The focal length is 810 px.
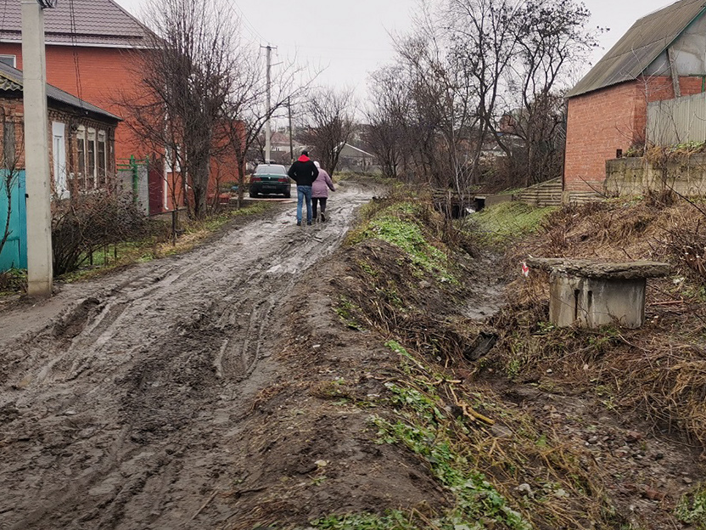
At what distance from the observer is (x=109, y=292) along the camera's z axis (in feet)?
35.9

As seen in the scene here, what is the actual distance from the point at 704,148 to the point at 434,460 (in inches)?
463

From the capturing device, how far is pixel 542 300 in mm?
10243

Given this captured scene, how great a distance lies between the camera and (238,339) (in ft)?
28.1

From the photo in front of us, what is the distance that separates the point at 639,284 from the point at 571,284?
0.71 meters

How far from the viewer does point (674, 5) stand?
26.4 m

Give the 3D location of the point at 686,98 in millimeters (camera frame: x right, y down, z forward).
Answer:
(6987, -3478, 17220)

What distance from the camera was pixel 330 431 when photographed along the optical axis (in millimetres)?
5015

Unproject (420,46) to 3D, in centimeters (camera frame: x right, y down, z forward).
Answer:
(268, -869, 3254)

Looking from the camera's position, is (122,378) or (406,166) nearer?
(122,378)

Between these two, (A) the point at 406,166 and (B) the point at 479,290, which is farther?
(A) the point at 406,166

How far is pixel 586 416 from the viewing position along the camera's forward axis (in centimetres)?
726

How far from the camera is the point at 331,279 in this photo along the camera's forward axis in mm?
10246

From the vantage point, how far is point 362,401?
5.61 m

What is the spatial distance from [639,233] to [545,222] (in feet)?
19.7

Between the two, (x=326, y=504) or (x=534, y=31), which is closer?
(x=326, y=504)

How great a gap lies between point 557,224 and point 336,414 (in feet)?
44.3

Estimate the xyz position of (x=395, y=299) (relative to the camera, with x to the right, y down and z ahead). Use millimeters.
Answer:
(543, 447, 10552)

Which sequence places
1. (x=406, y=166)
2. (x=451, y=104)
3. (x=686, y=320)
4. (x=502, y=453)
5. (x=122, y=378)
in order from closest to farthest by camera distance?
(x=502, y=453) → (x=122, y=378) → (x=686, y=320) → (x=451, y=104) → (x=406, y=166)

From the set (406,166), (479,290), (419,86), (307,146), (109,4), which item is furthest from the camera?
(307,146)

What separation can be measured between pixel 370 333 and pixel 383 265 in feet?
12.9

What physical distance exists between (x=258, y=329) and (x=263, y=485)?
450 centimetres

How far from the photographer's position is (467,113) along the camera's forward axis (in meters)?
32.4
